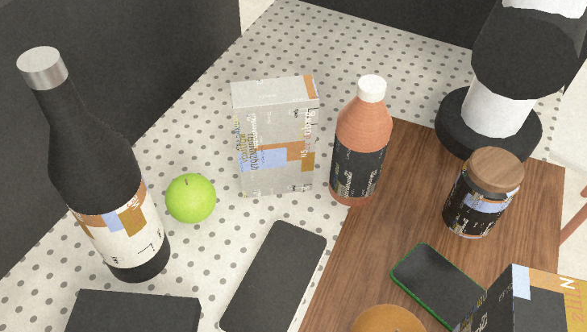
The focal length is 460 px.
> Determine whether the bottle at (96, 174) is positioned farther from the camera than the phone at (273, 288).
nope
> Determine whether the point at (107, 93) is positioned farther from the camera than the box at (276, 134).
yep
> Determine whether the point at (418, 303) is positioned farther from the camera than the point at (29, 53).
yep
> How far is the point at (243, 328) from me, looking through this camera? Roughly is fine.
497 mm
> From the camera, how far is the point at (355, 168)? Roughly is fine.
546 mm
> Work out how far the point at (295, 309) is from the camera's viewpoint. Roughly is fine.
512 mm
